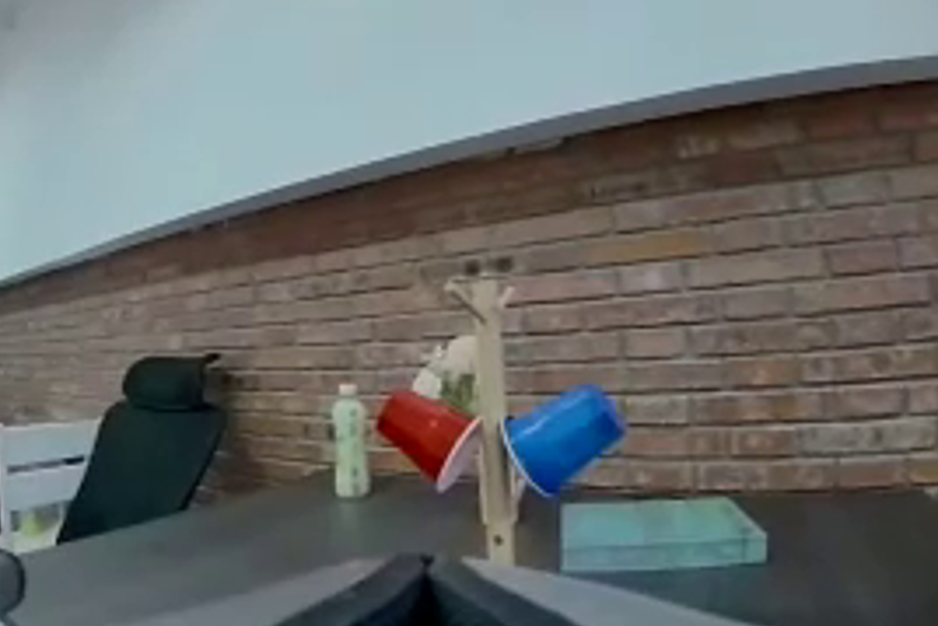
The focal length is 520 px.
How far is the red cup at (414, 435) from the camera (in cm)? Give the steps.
True size ~ 8.4 cm
Edge pixels: (380, 422), (471, 459)
Size in pixels = sqrt((471 - 380)**2 + (459 - 422)**2) = 98 px
Depth = focal length * true size / size in pixels = 520 * 8.4 / 98 = 44.6 cm
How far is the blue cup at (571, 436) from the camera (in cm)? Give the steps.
True size ~ 8.7 cm
Edge pixels: (515, 465), (618, 413)
Size in pixels = sqrt((618 - 515)**2 + (465 - 413)**2) = 115 px
Depth = focal length * true size / size in pixels = 520 * 8.7 / 115 = 39.3 cm
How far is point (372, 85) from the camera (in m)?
1.08
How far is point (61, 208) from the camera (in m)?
1.87
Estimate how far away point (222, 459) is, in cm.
145.2
